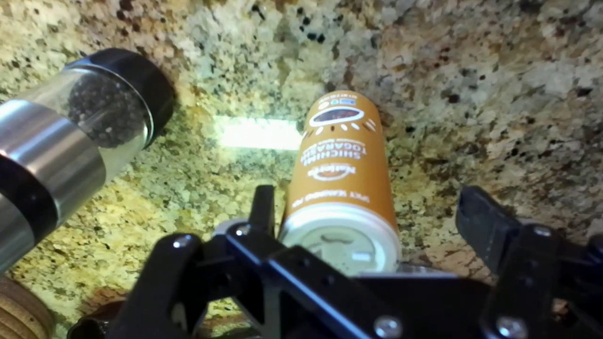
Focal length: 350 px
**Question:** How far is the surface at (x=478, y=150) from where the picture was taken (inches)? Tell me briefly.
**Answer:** Approximately 8.9in.

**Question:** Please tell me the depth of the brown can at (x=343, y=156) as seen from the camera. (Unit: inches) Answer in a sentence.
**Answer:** The brown can at (x=343, y=156) sits about 6.1in away.

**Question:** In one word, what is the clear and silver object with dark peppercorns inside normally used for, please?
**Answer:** Grinding

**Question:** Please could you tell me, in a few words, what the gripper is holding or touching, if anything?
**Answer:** Nothing clearly held

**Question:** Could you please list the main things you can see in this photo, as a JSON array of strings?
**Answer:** ["speckled granite surface", "pepper grinder", "orange-brown seasoning container", "black gripper"]

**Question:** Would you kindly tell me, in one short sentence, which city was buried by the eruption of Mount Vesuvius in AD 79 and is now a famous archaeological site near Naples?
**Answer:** Pompeii was buried by the eruption of Mount Vesuvius in AD 79.

